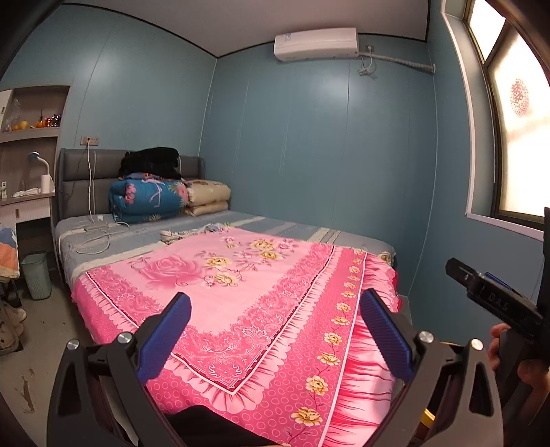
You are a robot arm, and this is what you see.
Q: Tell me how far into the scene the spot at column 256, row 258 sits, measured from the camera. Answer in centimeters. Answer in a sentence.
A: Along the camera's viewing axis, the spot at column 256, row 258 is 101.9 cm out.
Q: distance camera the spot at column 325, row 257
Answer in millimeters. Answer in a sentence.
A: The depth of the spot at column 325, row 257 is 1091 mm.
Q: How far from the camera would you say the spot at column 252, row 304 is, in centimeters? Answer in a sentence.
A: Relative to the camera, the spot at column 252, row 304 sits at a depth of 65.0 cm.
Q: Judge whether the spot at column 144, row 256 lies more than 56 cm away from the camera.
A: Yes.
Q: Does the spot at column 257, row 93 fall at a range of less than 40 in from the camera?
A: No.
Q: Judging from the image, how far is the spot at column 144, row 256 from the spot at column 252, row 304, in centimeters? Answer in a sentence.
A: The distance separating the spot at column 144, row 256 and the spot at column 252, row 304 is roughly 60.4 cm.
